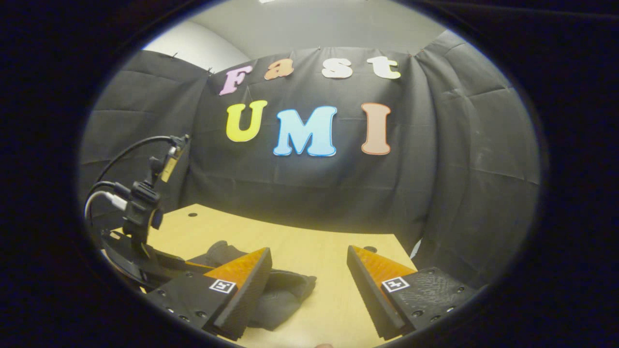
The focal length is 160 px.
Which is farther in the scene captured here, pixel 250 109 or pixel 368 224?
pixel 250 109

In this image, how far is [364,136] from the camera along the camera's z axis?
720 millimetres

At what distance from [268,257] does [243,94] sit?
1.176m

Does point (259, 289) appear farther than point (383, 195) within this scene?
No

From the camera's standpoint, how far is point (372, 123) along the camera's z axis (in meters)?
0.699

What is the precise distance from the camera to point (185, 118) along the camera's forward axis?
0.984 meters

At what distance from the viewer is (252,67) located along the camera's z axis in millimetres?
884

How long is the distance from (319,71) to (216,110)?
84.4 cm

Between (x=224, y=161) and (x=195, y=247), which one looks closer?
(x=195, y=247)

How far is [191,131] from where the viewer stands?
1.047 metres

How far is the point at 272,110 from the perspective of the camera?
2.728 ft

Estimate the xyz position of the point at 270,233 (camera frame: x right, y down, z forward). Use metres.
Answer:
(-0.168, 0.262, 0.590)

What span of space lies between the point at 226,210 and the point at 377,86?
130.2cm

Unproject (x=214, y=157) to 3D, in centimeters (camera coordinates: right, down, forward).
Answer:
(-69.1, -17.1, 94.9)

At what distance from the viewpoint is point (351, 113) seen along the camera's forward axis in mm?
719

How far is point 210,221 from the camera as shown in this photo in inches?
24.12

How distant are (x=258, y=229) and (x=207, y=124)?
1.025 meters
